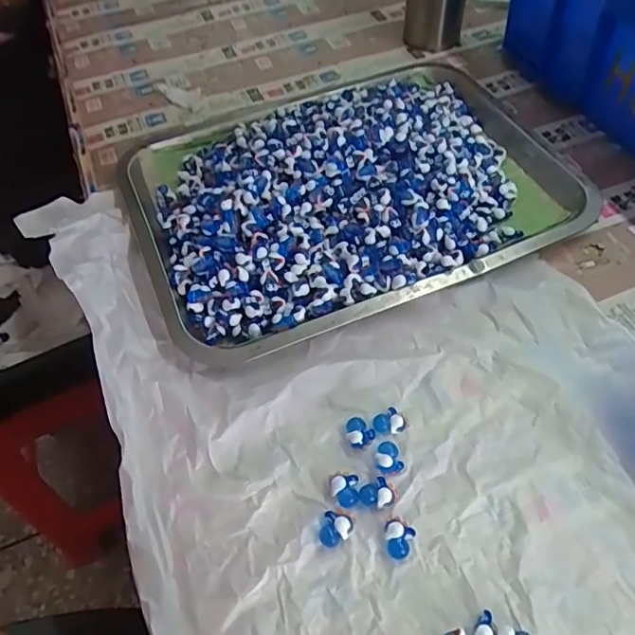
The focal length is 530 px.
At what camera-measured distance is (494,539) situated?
29.9 centimetres

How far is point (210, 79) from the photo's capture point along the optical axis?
63.7cm

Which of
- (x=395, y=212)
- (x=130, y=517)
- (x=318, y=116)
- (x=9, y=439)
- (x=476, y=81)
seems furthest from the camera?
(x=9, y=439)

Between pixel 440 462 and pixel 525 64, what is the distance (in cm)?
43.9

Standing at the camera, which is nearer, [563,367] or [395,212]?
[563,367]

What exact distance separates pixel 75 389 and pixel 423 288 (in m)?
0.456

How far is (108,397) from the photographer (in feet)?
1.105

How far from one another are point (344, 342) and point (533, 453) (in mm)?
139

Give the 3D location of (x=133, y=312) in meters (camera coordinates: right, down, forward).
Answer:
(-0.135, -0.004, 0.392)

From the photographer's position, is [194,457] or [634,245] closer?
[194,457]

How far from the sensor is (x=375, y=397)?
35.2cm

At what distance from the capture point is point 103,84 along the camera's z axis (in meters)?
0.611

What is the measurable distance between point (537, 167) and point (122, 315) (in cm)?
36.7

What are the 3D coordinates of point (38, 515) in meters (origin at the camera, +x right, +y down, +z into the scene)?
(-0.468, 0.331, 0.895)

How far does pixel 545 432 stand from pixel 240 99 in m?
0.437

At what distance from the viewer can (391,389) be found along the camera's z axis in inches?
13.96

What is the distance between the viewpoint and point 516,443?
0.329m

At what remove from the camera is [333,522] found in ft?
0.984

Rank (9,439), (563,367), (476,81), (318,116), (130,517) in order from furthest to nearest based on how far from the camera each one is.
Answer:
1. (9,439)
2. (476,81)
3. (318,116)
4. (563,367)
5. (130,517)

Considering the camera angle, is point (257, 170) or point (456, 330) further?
point (257, 170)

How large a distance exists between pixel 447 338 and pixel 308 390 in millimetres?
103

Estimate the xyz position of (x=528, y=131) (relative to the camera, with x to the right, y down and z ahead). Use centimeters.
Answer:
(19.7, -17.4, 50.0)

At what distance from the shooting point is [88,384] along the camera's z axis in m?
0.638
